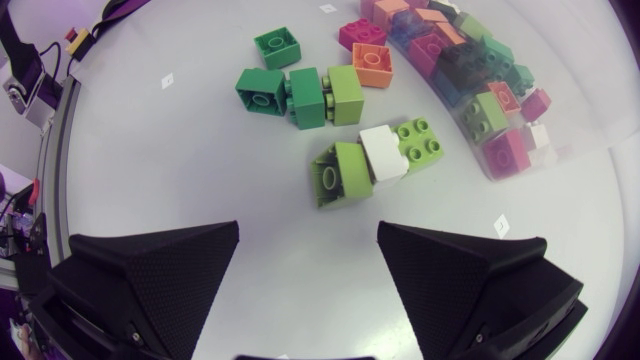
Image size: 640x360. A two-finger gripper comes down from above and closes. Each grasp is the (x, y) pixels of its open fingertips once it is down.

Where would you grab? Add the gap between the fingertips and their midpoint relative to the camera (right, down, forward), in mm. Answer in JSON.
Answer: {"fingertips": [[339, 136], [372, 219]], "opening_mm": 59, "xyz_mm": [29, 5, 144]}

